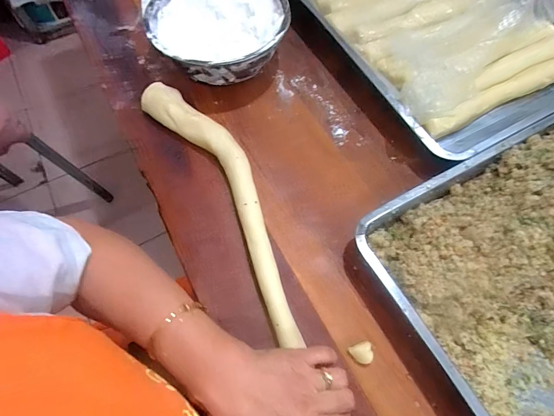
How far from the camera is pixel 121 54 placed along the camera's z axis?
0.609 meters

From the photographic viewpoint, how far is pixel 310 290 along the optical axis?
16.31 inches

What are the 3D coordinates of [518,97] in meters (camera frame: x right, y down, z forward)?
(0.383, -0.176, 0.521)

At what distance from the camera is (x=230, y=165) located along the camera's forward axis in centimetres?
46.2

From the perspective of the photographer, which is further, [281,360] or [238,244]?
[238,244]

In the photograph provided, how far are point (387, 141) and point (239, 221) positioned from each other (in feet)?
0.839

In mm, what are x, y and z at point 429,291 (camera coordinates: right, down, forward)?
(168, 92, 363)

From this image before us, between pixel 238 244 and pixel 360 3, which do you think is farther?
pixel 360 3

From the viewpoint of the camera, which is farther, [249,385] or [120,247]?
[120,247]

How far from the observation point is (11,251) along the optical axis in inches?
9.38

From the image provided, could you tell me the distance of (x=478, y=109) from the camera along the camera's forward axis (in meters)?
0.513

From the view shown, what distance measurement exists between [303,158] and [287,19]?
0.717 ft

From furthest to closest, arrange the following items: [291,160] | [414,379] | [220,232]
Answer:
[291,160]
[220,232]
[414,379]

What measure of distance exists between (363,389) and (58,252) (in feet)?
1.108

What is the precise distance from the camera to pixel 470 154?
43.8 cm

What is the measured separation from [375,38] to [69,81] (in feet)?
5.165

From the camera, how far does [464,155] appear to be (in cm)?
43.8

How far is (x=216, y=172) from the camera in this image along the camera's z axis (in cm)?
48.4

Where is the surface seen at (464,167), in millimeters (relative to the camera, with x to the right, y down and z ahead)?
(248, -54, 433)

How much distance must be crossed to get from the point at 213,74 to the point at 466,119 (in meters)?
0.399

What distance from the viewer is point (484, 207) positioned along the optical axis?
1.291 ft

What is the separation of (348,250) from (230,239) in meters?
0.158

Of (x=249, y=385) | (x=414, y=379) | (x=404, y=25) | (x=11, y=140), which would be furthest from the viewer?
(x=11, y=140)
